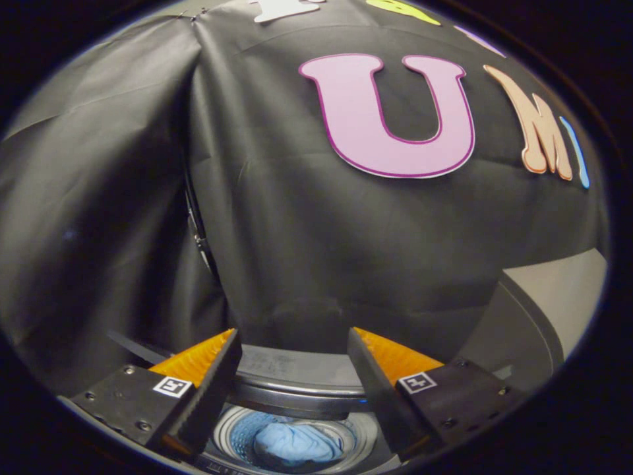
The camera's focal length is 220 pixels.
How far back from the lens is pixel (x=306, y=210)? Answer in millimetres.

approximately 291 mm

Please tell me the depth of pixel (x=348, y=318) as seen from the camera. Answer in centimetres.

approximately 33.8 cm

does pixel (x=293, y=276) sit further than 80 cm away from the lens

no

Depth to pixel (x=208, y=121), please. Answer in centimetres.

approximately 26.3 cm

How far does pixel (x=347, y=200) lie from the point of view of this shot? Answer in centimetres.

approximately 27.3 cm

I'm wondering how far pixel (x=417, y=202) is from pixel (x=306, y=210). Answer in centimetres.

approximately 14.9 cm

